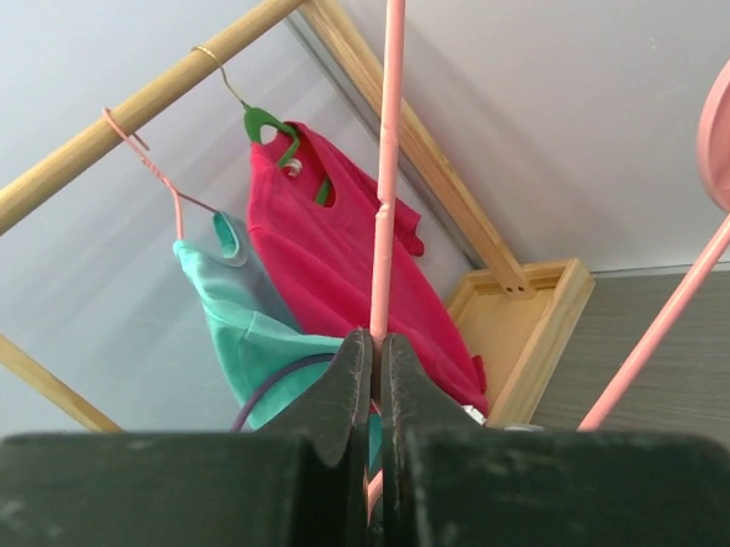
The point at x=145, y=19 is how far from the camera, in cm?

67.3

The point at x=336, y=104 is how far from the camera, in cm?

82.1

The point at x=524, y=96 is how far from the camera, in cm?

67.1

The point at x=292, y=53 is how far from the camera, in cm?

77.9

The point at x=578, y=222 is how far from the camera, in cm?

75.8

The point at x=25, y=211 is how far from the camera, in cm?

47.4

